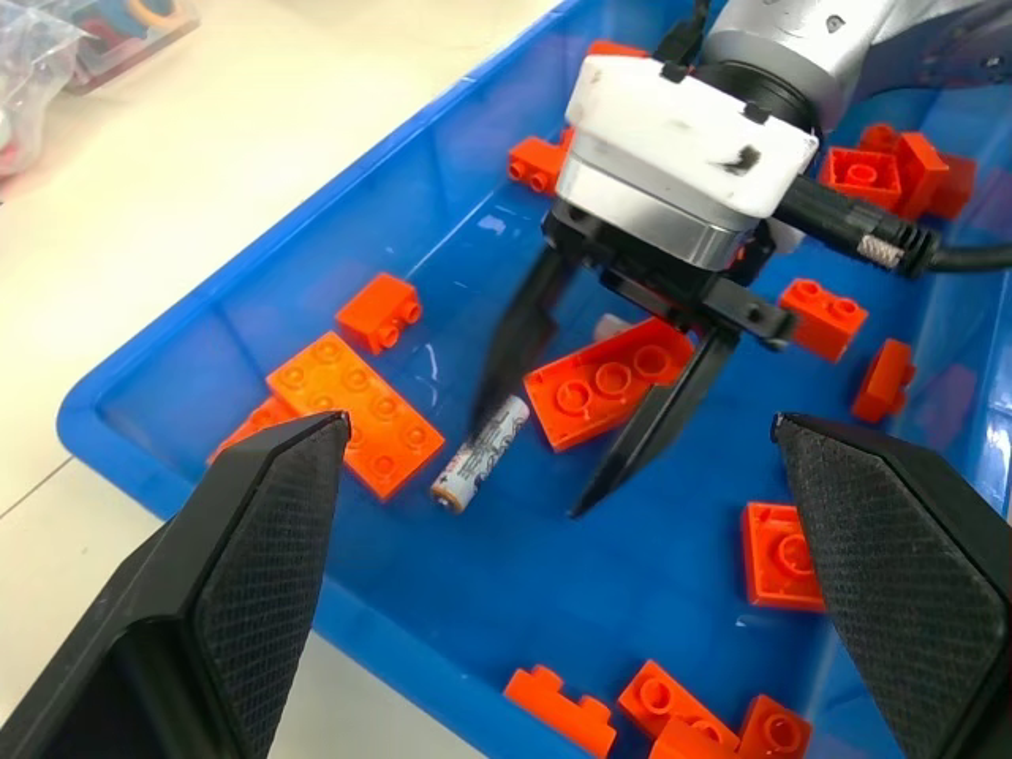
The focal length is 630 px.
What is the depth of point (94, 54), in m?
0.368
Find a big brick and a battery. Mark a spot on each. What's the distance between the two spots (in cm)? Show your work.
Big brick: at (611, 375), depth ≈ 23.0 cm
Battery: at (479, 453), depth ≈ 21.2 cm
Gap across the image ≈ 5.4 cm
Depth gap = 23.0 - 21.2 = 1.8 cm
Straight-line distance = sqrt(gap across the image^2 + depth gap^2) = sqrt(5.4^2 + 1.8^2) = 5.7 cm
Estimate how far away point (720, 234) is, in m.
0.119
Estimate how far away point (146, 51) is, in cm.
39.7
